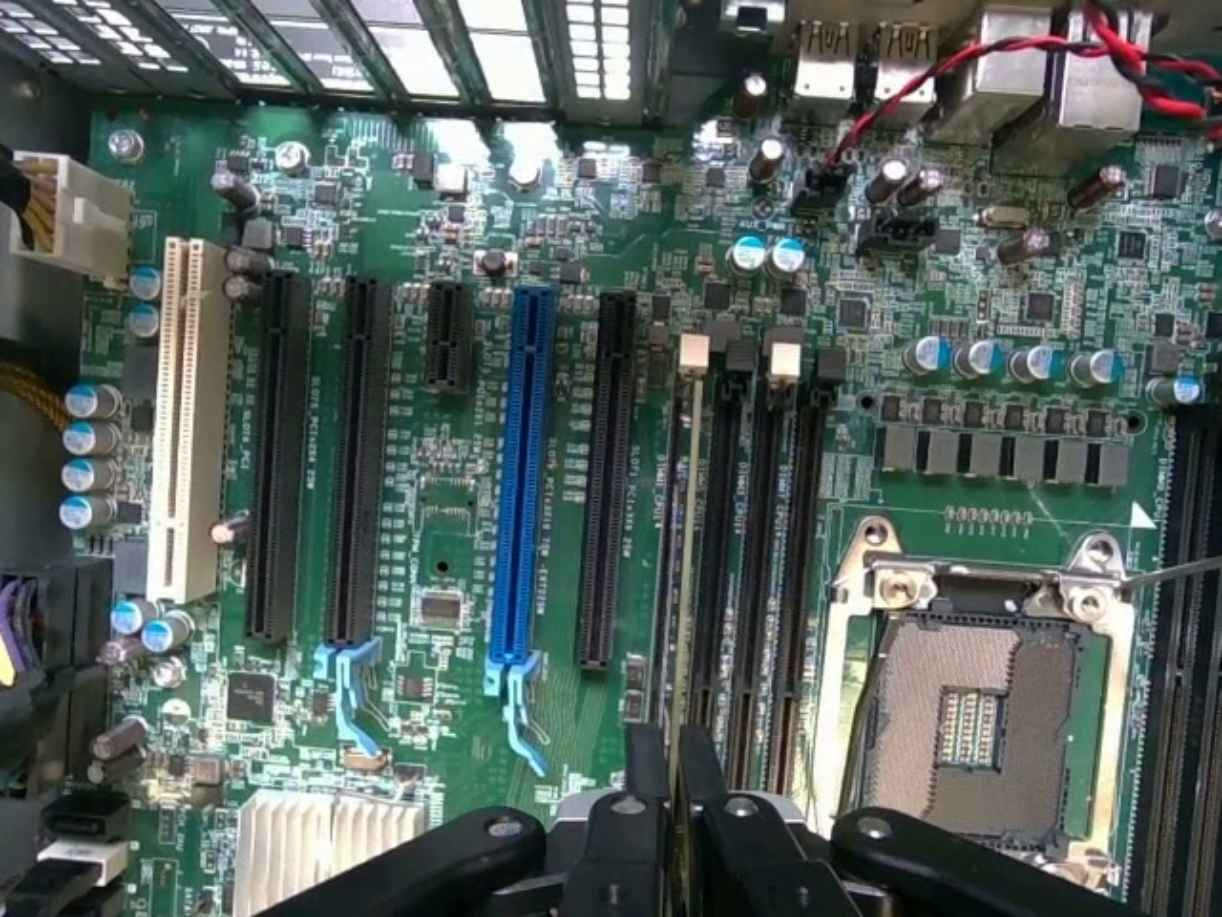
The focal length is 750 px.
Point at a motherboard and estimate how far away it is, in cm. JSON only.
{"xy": [537, 438], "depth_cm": 18.0}
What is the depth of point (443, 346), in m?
0.180
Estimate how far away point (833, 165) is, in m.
0.168
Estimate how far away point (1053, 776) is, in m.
0.187
